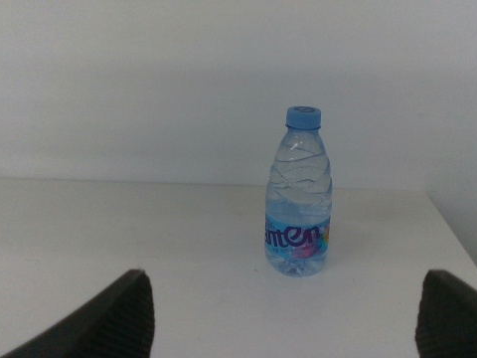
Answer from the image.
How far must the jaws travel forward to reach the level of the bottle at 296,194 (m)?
0.299
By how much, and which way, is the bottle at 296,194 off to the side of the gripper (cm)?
2.2 to the right
